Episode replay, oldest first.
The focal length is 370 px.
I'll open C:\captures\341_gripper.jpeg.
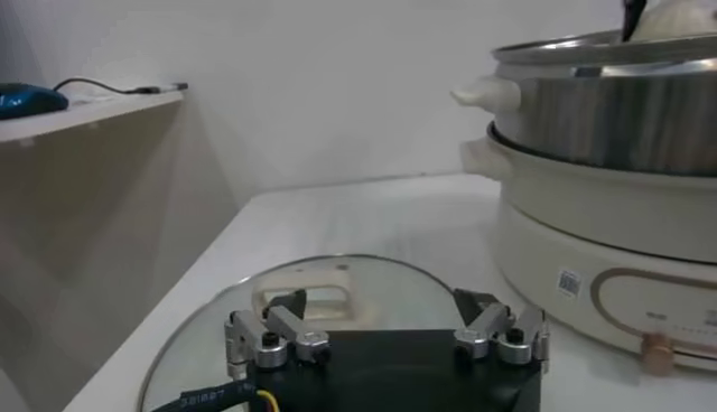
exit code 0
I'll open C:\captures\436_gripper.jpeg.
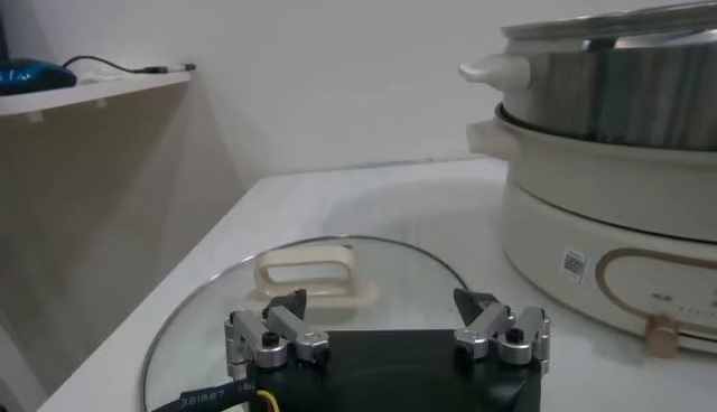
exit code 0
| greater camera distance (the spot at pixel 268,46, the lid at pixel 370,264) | spot at pixel 268,46 |
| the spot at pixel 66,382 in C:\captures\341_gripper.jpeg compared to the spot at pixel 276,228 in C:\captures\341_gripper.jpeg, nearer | spot at pixel 276,228 in C:\captures\341_gripper.jpeg |
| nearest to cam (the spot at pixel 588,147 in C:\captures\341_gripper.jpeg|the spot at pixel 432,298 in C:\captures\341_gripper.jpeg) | spot at pixel 588,147 in C:\captures\341_gripper.jpeg |
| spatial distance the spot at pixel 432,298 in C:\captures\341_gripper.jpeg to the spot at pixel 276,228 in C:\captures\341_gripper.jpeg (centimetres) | 29.2 |
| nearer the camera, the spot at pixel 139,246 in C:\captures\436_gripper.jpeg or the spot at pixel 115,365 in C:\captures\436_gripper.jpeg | spot at pixel 115,365 in C:\captures\436_gripper.jpeg |
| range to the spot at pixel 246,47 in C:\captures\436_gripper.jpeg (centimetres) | 63.8 |
